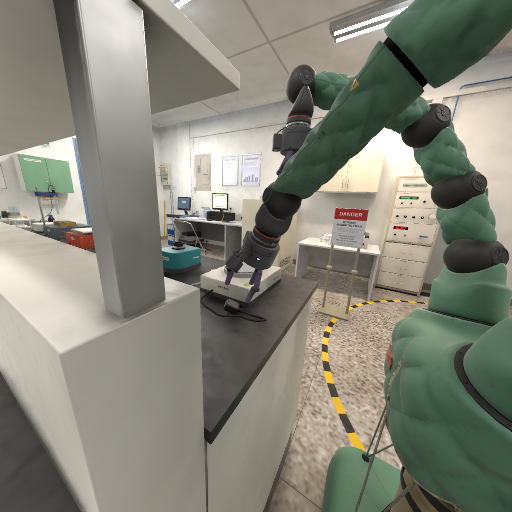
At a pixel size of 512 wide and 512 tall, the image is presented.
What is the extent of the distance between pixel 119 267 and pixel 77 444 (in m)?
0.14

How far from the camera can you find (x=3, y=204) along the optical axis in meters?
3.22

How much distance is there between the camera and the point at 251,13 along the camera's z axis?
194.8 cm

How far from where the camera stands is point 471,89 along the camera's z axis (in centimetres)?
241.2

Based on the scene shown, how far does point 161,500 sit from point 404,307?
3013mm

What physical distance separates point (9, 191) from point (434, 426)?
5.46 m

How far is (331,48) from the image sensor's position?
2.33 m

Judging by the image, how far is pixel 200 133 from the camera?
4.58m

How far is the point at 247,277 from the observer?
66.3cm

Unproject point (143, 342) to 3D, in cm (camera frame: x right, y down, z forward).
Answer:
(-9.9, 7.6, 17.2)

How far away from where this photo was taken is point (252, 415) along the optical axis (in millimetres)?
443

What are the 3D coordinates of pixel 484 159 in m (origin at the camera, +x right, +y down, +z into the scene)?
(2.923, -1.234, 2.501)

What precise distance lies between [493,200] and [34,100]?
410.3cm

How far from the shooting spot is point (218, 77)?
0.20 meters

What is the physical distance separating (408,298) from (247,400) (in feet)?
10.41

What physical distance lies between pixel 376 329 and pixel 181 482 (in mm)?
2224

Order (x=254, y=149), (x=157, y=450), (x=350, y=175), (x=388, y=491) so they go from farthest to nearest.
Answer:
(x=254, y=149)
(x=350, y=175)
(x=388, y=491)
(x=157, y=450)

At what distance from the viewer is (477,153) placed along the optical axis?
2.52m

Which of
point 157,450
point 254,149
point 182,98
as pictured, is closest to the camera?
point 157,450

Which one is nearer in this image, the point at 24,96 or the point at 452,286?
the point at 24,96

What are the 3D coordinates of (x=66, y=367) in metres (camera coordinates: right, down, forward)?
(-0.122, 0.072, 0.126)

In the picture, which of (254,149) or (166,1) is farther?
(254,149)

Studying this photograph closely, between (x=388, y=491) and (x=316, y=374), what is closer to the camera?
(x=388, y=491)
